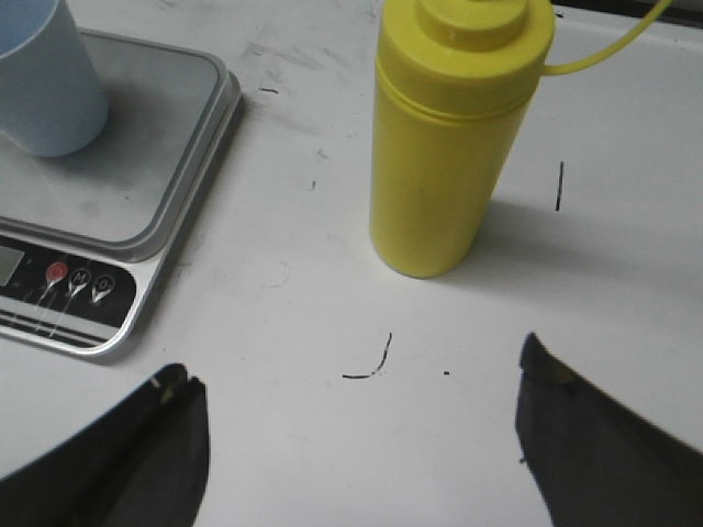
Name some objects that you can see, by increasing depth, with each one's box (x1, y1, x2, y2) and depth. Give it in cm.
yellow squeeze bottle: [370, 0, 671, 278]; 18.2 cm
light blue cup: [0, 0, 109, 157]; 27.9 cm
silver digital kitchen scale: [0, 32, 241, 356]; 30.0 cm

